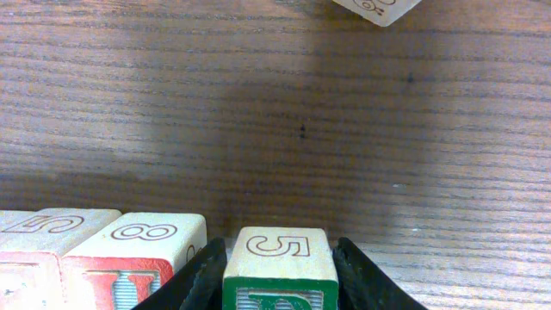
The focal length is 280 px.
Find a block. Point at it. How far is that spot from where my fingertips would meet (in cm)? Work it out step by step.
Where the fingertips would meet: pixel (274, 254), depth ≈ 9.5 cm
Block: pixel (280, 274), depth ≈ 7.1 cm
Ahead = object depth − fingertip depth = 7.1 − 9.5 = -2.4 cm
Right of the fingertips ≈ 0.2 cm
Down from the fingertips ≈ -0.4 cm
Total distance = √(ahead² + right² + down²) = √((-2.4)² + 0.2² + (-0.4)²) = 2.4 cm
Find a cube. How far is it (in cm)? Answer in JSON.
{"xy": [39, 237], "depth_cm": 7.9}
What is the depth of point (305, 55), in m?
0.090
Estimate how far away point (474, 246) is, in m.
0.099
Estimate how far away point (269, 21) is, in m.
0.088
